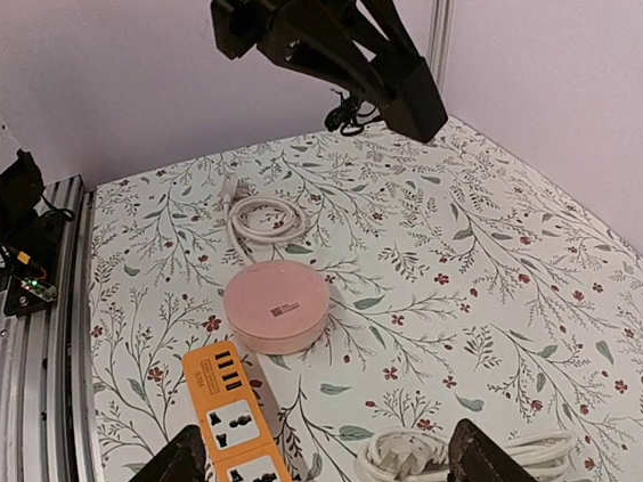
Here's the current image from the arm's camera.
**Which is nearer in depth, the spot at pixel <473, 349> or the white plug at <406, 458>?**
Looks like the white plug at <406, 458>.

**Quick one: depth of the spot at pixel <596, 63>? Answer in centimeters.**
Close to 42.8 centimeters.

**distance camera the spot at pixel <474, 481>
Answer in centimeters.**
It's 7.4 centimeters away.

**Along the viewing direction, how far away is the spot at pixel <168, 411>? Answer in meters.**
The spot at pixel <168, 411> sits about 0.297 meters away.

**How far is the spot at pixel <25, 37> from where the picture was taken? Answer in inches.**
That's 16.5 inches.

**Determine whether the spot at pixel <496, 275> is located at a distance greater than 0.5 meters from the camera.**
No.

